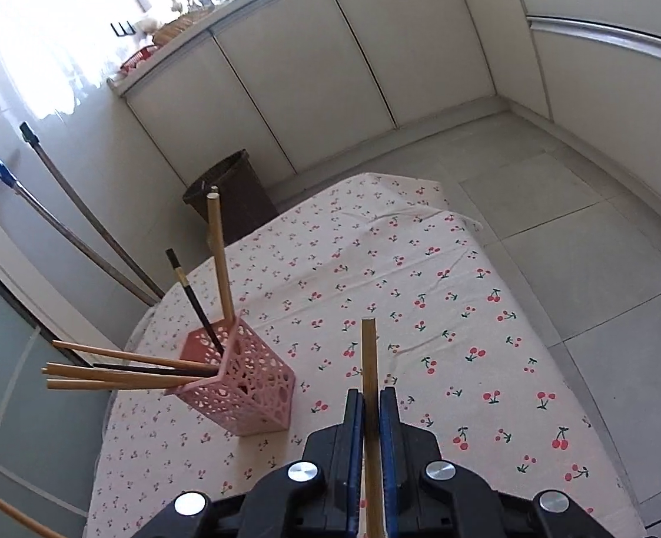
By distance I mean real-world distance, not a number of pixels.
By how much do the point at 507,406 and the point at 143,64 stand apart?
1411mm

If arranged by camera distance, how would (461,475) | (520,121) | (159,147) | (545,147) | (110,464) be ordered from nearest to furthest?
1. (461,475)
2. (110,464)
3. (545,147)
4. (520,121)
5. (159,147)

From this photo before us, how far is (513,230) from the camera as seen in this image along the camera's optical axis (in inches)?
29.30

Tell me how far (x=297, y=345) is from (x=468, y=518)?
1.187 feet

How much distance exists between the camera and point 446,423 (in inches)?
10.08

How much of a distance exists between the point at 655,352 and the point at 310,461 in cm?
60.8

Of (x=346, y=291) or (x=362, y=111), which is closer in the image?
(x=346, y=291)

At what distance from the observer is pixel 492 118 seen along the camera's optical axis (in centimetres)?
120.4

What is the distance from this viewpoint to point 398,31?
1.023m

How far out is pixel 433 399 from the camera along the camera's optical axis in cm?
27.7

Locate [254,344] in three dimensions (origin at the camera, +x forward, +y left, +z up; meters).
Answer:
(0.337, 0.073, -0.070)

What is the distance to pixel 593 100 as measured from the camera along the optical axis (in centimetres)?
59.1

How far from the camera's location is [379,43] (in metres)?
1.053

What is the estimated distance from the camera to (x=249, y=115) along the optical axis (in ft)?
3.938

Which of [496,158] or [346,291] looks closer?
[346,291]

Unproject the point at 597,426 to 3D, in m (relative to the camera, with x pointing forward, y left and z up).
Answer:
(0.379, -0.380, -0.218)

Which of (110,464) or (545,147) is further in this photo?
(545,147)

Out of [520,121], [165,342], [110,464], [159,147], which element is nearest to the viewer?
[110,464]

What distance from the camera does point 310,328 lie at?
0.418 meters

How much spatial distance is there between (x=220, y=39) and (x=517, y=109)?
1055mm

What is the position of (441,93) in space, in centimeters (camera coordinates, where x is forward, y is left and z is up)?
(116.9, -37.9, 64.7)

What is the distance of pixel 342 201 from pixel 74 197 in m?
0.627

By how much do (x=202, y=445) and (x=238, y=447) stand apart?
60mm
